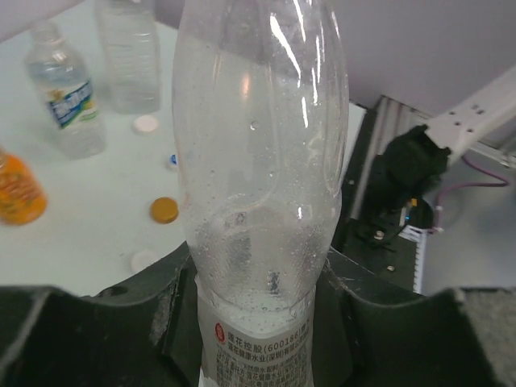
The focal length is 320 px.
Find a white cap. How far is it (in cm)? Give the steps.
Location: (146, 124)
Edges: (133, 124), (158, 124)
Span in pixels = 158 − 133 = 25 px
Actual span ≈ 4.1 cm
Depth = focal length × actual span / span in pixels = 320 × 4.1 / 25 = 52.5 cm
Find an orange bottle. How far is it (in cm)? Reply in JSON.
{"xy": [22, 197], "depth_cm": 38.3}
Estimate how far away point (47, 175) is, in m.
0.463
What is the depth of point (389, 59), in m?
0.677
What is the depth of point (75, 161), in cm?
48.5
